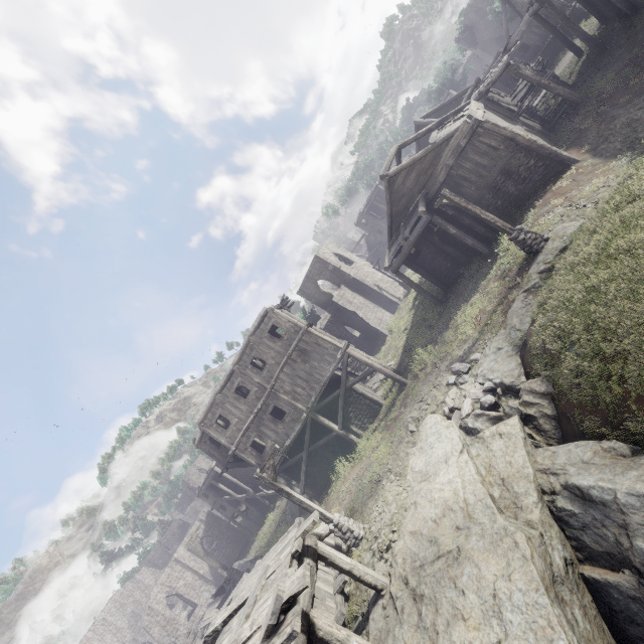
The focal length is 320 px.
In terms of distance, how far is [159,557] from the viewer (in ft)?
209

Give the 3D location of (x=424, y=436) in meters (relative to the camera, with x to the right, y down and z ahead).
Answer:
(4.39, 4.91, 13.84)

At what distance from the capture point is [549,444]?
30.8ft

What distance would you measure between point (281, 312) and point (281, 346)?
2233mm

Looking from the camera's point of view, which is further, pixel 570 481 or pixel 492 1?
pixel 492 1

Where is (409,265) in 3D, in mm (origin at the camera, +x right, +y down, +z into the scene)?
(6348, -4146, 23484)

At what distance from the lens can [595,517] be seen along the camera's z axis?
654cm

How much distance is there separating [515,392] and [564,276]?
4.20 metres

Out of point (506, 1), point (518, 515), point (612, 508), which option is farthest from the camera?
point (506, 1)

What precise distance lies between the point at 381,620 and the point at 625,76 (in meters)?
27.2

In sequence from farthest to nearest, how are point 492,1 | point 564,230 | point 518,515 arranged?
point 492,1, point 564,230, point 518,515

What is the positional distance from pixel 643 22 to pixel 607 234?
1981 cm

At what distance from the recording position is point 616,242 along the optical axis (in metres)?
8.58

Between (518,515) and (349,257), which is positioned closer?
(518,515)

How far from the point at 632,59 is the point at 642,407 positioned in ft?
73.2

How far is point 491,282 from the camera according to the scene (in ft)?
54.2

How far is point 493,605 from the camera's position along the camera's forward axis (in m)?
6.05

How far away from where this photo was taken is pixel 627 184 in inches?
369

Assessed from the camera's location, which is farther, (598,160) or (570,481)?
(598,160)

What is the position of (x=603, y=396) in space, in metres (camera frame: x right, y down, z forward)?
(6.54, 1.74, 7.49)

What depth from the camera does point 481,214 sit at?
46.0 feet

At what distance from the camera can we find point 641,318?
6926mm

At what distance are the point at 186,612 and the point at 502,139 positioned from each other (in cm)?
6842
